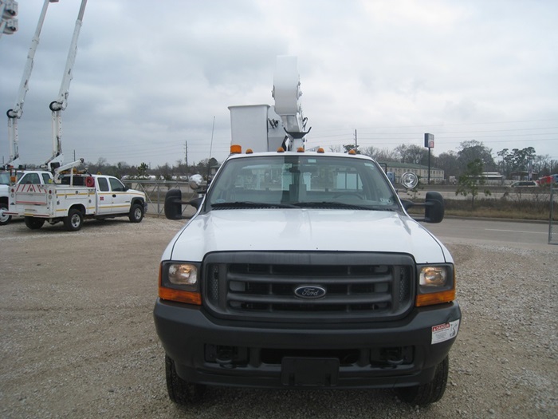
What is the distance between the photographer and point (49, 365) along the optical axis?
3.62m

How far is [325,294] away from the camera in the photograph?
244 centimetres

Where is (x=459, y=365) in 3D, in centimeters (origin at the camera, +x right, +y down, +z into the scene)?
(168, 145, 365)

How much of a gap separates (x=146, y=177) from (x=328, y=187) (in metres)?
35.9

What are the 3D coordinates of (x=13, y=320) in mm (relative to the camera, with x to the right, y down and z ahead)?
(-3224, 1344, 4766)

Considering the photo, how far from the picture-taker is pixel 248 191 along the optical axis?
3.88 m

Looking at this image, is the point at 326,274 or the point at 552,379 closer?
the point at 326,274

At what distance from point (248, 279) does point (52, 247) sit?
9.42 meters

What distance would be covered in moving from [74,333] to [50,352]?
49cm

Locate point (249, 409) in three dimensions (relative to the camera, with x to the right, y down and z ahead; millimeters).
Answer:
(-223, 1491, 2928)

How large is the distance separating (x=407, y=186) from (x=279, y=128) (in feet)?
10.4

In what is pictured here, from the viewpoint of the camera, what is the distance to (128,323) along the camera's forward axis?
4.64 meters

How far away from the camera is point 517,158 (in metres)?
74.8

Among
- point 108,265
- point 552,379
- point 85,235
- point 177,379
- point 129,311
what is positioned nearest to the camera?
point 177,379

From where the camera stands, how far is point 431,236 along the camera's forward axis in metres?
2.89

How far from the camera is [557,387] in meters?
3.29

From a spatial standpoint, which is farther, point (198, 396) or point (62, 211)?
point (62, 211)

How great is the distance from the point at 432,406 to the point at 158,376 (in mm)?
2266

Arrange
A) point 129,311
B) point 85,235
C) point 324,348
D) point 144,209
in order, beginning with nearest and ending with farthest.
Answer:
point 324,348 → point 129,311 → point 85,235 → point 144,209

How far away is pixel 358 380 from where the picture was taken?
2.39m

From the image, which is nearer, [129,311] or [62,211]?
[129,311]

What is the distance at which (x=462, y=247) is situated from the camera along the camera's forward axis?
9.79m

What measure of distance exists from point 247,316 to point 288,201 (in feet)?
4.88
